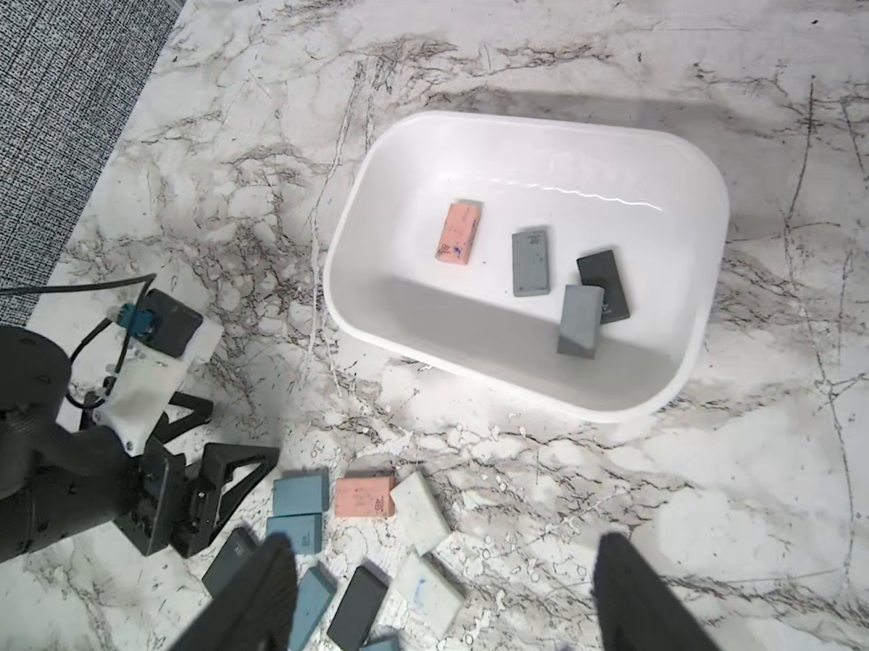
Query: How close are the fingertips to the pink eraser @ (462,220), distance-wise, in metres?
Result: 0.31 meters
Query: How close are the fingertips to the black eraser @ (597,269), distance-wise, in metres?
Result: 0.27 meters
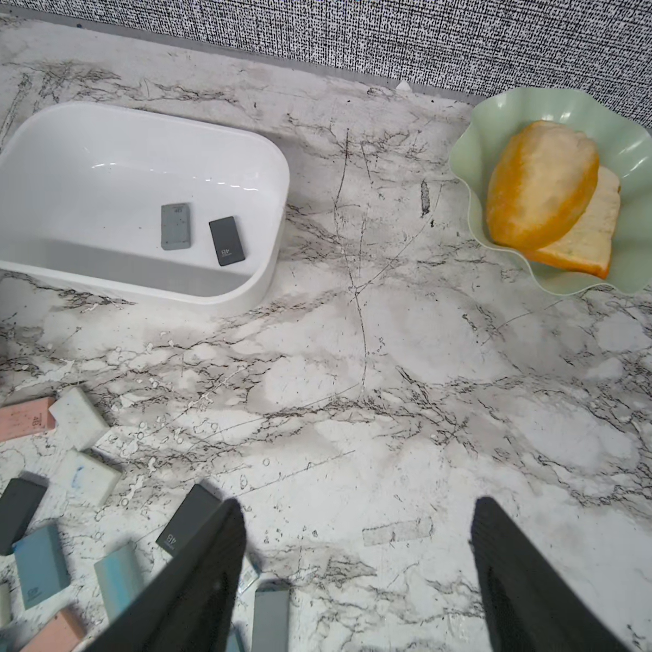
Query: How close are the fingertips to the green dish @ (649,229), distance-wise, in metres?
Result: 0.40 meters
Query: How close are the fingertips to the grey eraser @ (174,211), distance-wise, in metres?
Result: 0.37 meters
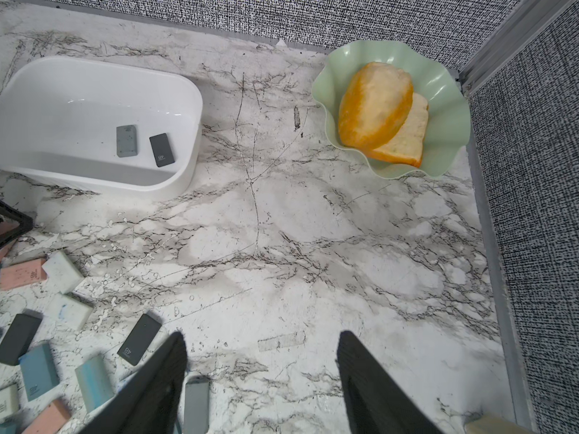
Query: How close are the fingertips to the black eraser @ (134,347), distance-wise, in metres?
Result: 0.25 meters
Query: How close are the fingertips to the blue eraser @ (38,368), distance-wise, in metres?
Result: 0.31 meters
